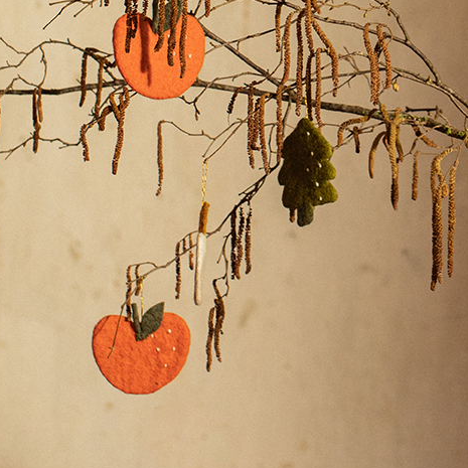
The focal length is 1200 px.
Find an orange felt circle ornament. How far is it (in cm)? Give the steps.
Pixel: (140, 354)
Edges: (94, 354), (187, 351)
Size in the image = √((187 - 94)² + (354 - 351)²) = 93 px
Real size ≈ 7.2 cm
Distance from the camera = focal length · real size / size in the image = 1200 · 7.2 / 93 = 92.9 cm
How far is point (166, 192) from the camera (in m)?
1.251
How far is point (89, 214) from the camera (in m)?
1.253
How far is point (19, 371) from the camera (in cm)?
126.4
